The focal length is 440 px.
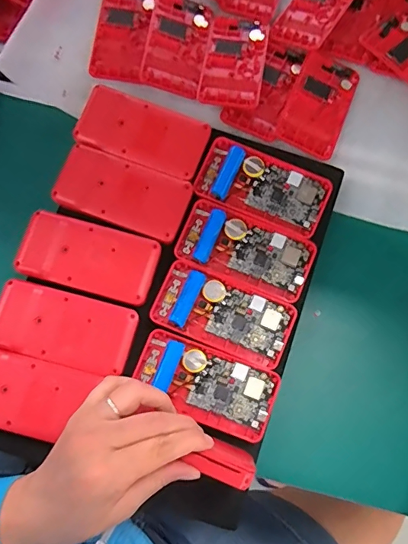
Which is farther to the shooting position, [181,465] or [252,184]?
[252,184]

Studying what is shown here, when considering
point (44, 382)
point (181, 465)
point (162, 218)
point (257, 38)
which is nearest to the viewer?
point (181, 465)

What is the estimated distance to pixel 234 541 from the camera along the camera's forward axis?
49.3 cm

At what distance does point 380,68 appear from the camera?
1.561 ft

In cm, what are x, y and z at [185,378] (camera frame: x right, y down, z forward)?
(-1.6, 9.2, 37.0)

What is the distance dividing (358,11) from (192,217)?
30.2 centimetres

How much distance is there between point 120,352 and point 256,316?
0.123 m

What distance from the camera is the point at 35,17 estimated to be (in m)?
0.460

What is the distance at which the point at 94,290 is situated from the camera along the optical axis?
38.9cm

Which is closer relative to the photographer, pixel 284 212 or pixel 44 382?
pixel 44 382

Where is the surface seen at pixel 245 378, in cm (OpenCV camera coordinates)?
(3.6, 9.3, 37.1)

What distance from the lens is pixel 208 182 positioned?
16.71 inches

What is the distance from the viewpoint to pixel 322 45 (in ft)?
1.566

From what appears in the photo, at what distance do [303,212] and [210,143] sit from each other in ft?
0.365

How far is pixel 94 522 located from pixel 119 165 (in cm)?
29.9

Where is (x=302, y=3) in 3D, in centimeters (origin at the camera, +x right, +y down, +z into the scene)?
(10.9, -29.1, 50.2)

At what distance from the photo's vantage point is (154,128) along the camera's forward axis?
1.413ft

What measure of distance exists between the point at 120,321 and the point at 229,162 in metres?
0.181

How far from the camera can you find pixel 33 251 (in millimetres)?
397

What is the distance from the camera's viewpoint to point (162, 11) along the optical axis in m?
0.482

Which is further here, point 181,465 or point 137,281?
point 137,281

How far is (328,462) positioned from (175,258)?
0.771 ft

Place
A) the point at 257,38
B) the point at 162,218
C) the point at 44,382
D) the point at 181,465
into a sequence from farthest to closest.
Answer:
the point at 257,38 > the point at 162,218 > the point at 44,382 > the point at 181,465
